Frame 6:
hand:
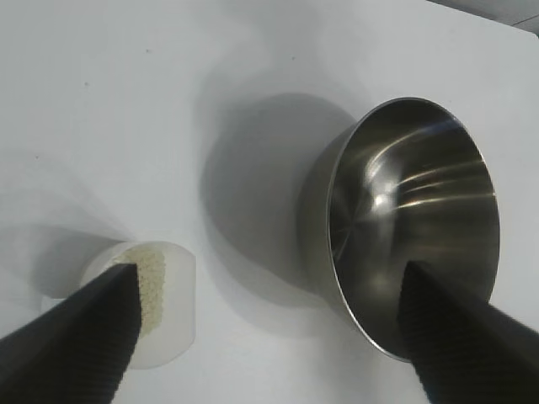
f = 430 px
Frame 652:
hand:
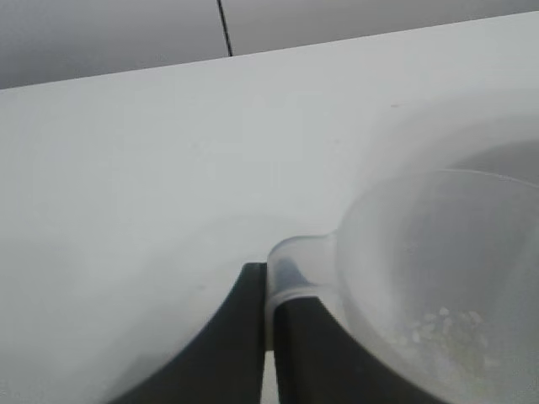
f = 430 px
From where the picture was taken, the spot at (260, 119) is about 321 mm away.
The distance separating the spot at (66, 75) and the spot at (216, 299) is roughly 363 mm.
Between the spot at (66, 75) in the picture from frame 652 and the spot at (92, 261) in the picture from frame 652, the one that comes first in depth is the spot at (92, 261) in the picture from frame 652.
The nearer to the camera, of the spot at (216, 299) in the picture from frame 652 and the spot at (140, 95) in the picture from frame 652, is the spot at (216, 299) in the picture from frame 652.
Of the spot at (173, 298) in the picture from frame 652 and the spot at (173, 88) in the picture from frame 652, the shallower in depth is the spot at (173, 298) in the picture from frame 652.
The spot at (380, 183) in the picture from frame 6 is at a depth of 437 mm.
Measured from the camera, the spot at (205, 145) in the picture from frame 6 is 384 mm away.
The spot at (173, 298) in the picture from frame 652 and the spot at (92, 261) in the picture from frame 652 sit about 58 mm from each other.
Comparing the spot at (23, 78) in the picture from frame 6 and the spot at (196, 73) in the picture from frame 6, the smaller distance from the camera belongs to the spot at (23, 78) in the picture from frame 6.
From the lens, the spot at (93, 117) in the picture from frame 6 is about 333 mm away.
